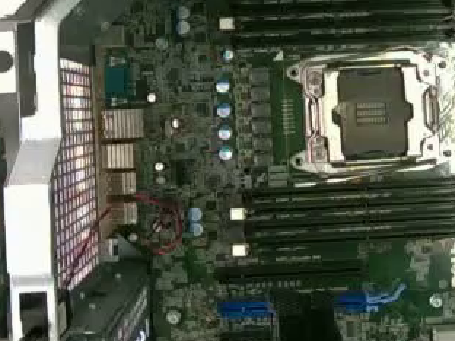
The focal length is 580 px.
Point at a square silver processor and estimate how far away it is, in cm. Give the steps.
Location: (371, 105)
Opposite edges: (305, 117), (438, 105)
Apparent span = √((438 − 305)² + (117 − 105)²) = 134 px
Physical span ≈ 8.3 cm
Depth = focal length × physical span / apparent span = 580 × 8.3 / 134 = 35.9 cm
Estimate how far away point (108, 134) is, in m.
0.328
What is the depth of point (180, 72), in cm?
36.0
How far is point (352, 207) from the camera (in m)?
0.359
